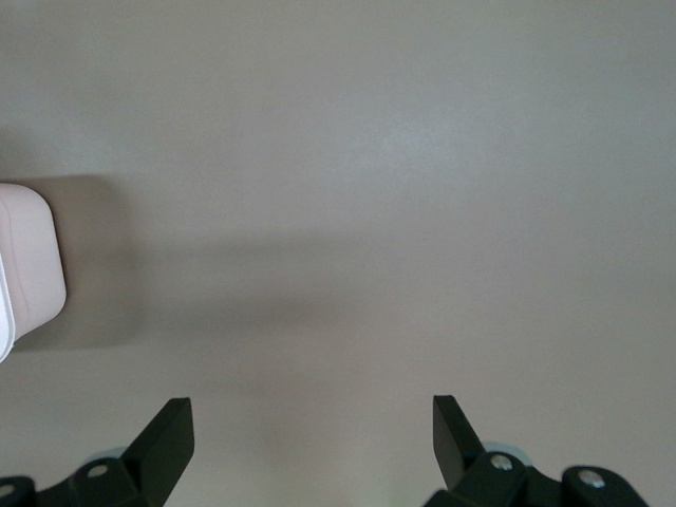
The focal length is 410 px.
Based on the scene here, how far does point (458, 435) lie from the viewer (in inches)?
4.74

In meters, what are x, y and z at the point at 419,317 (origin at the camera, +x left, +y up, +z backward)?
(-0.114, -0.089, -0.588)

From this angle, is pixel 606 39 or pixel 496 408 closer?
pixel 606 39

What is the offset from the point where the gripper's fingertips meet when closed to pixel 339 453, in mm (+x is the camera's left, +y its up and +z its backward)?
(-9, -248, -466)

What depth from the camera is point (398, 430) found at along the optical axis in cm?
62.0

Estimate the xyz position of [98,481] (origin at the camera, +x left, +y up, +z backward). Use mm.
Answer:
(59, -56, -99)

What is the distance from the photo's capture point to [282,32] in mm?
524

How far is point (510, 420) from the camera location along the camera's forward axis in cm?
61.3

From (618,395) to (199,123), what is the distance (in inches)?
28.29

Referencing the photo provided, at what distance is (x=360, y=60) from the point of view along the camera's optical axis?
52.8 centimetres

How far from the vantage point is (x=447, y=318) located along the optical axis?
0.587 m

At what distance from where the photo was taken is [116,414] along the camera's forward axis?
2.053 feet

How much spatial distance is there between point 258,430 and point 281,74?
51.7 cm

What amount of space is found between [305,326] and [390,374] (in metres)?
0.144

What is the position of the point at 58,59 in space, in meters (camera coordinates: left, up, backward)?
(0.373, 0.258, -0.535)

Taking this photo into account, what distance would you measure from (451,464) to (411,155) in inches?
18.46

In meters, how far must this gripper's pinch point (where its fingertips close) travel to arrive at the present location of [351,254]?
0.416

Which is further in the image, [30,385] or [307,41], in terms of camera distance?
[30,385]

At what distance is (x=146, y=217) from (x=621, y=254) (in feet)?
2.187

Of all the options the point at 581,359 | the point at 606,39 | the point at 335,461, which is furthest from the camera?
the point at 335,461

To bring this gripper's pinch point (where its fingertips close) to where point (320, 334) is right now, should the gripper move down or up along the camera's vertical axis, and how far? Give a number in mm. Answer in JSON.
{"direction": "down", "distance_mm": 55}

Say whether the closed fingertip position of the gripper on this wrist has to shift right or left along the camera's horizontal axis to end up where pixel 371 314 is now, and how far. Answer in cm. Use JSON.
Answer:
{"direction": "right", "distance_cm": 5.5}

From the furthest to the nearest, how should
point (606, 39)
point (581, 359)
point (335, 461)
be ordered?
point (335, 461), point (581, 359), point (606, 39)

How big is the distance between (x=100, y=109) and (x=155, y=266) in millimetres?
224

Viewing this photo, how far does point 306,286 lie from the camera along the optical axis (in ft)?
1.915

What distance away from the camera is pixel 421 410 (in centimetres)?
61.3
